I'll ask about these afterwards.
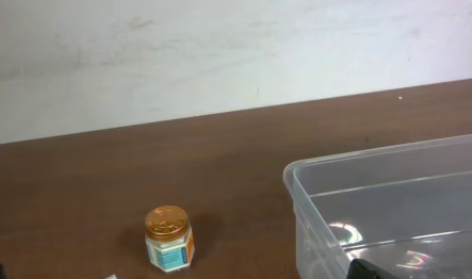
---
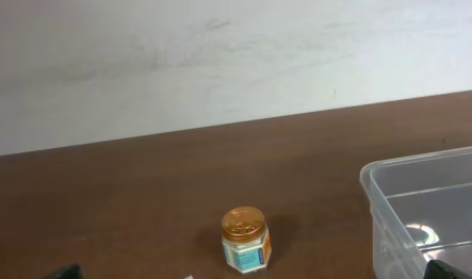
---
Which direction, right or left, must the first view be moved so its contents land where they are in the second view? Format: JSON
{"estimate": "right"}
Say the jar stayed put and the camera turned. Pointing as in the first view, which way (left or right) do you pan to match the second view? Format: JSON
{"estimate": "left"}
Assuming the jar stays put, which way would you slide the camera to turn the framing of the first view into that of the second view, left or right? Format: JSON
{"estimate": "left"}
